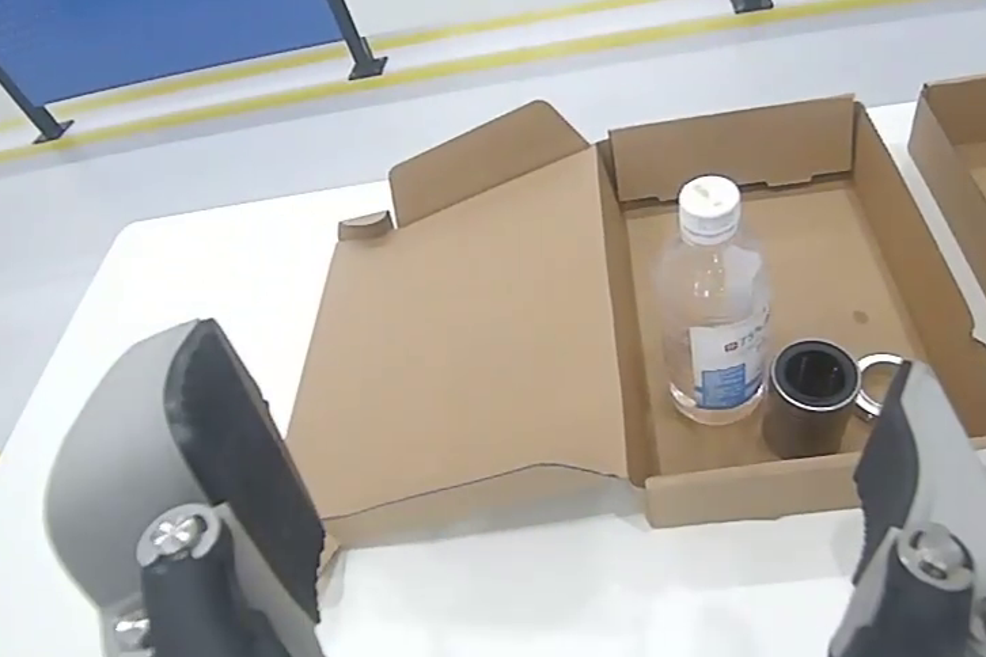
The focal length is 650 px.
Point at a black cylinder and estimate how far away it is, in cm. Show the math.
Location: (815, 378)
Edges: (768, 394), (851, 406)
Size in pixels = √((851 - 768)² + (406 - 394)²) = 84 px
Actual size ≈ 4.5 cm
Depth = focal length × actual size / size in pixels = 650 × 4.5 / 84 = 34.8 cm
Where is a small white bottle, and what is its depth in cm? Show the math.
Location: (713, 288)
Edges: (660, 306), (769, 294)
Size in pixels = √((769 - 660)² + (306 - 294)²) = 110 px
Actual size ≈ 5.9 cm
Depth = focal length × actual size / size in pixels = 650 × 5.9 / 110 = 34.9 cm
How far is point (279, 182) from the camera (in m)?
2.170
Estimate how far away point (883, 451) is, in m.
0.110
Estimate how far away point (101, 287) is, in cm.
66.4
